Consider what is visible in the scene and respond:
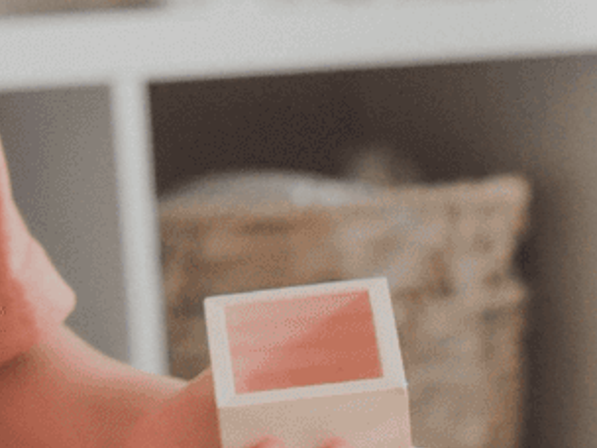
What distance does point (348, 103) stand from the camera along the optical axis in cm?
223

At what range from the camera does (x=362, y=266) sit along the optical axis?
1.82m

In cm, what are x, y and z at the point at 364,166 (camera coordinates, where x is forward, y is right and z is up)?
(202, 5, 4)

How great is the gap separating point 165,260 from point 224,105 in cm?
39

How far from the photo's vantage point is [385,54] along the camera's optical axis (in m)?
1.84

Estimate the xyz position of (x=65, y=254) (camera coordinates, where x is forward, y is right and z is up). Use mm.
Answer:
(1866, -161, -21)

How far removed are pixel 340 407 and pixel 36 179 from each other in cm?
119

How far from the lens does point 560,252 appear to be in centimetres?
200

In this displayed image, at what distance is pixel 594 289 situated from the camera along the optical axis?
77.2 inches

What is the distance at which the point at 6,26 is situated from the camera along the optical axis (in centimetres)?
173

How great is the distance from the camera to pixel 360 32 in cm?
184

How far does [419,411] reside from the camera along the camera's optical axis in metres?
1.86

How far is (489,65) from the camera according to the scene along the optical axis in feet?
6.80

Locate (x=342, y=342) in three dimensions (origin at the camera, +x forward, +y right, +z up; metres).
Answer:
(0.74, 0.01, -0.03)

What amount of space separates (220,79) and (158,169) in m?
0.09

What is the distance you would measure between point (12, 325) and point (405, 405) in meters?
0.17

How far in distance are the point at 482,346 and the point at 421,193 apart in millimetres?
120

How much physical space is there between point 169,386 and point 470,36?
110 cm
